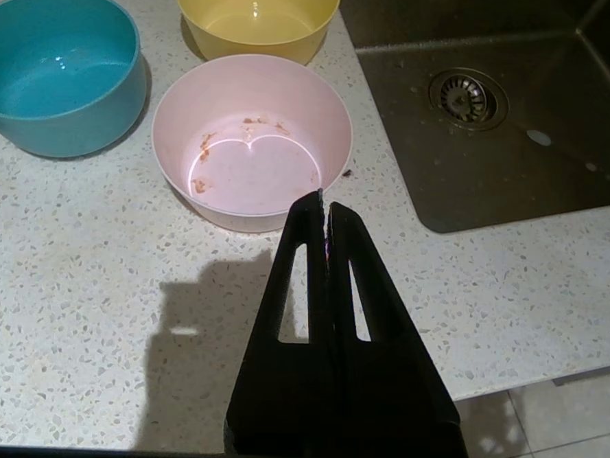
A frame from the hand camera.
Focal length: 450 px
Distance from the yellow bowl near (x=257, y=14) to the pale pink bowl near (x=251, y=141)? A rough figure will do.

Around 13 cm.

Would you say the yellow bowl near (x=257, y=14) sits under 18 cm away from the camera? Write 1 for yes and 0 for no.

0

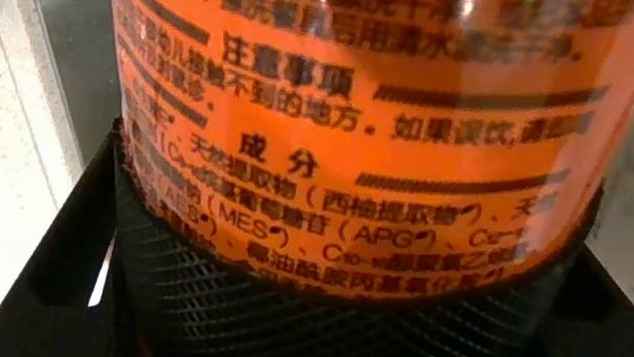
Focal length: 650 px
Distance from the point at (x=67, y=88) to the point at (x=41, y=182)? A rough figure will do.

Around 17 cm.

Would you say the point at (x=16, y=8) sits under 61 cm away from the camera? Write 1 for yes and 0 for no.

1

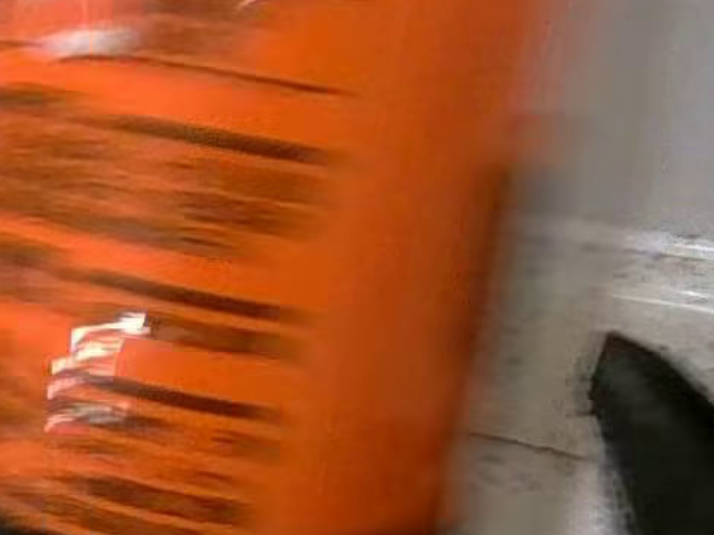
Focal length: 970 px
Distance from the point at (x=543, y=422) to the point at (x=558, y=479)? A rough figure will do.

Around 1 cm.

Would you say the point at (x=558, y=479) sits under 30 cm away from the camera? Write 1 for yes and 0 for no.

1

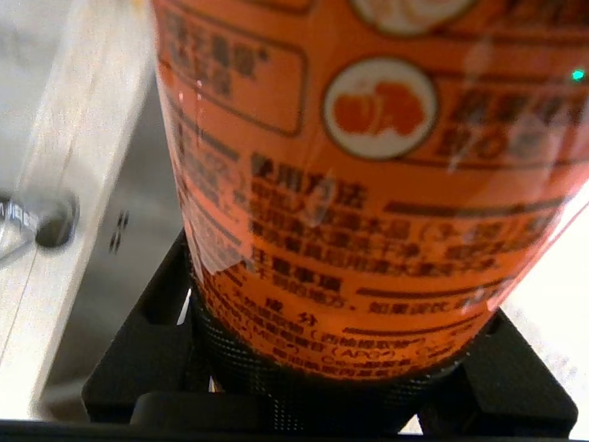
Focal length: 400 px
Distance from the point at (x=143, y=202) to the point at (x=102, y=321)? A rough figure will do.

Around 18 cm.

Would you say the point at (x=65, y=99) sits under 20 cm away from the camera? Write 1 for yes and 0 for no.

0

